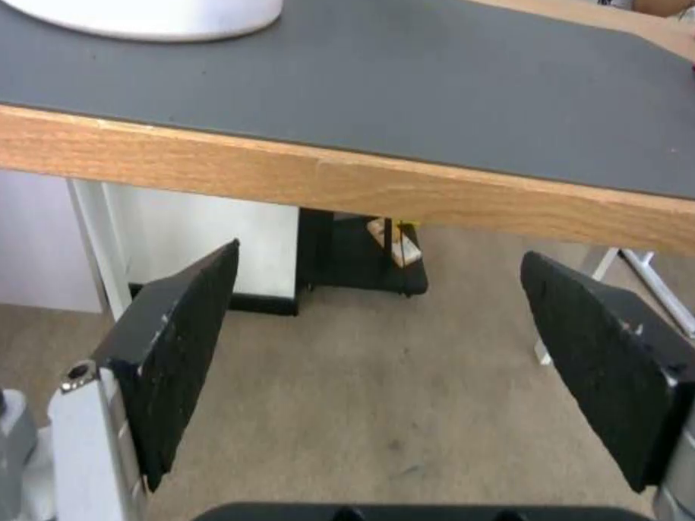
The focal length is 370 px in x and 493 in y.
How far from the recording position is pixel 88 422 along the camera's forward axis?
0.067 meters

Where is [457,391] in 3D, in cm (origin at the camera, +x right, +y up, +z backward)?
(30.7, -27.5, -103.2)

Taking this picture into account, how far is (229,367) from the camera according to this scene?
3.245ft

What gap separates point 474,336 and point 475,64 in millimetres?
984

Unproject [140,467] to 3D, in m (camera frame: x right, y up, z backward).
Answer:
(-0.044, -0.033, -0.078)

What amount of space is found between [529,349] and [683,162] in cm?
105.7

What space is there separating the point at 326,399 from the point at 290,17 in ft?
2.577

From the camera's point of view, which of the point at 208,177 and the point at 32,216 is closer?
the point at 208,177

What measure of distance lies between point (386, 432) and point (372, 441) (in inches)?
1.64

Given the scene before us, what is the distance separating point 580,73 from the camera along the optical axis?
1.052 ft

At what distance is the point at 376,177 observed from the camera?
0.569ft

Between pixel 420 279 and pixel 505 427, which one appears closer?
pixel 505 427

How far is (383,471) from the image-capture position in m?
0.862

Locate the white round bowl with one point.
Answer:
[149, 12]

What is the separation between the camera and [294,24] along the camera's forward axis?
0.939 ft

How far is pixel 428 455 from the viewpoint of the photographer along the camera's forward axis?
2.956ft

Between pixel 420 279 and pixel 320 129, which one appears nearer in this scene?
pixel 320 129

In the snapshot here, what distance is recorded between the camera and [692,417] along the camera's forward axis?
71 mm
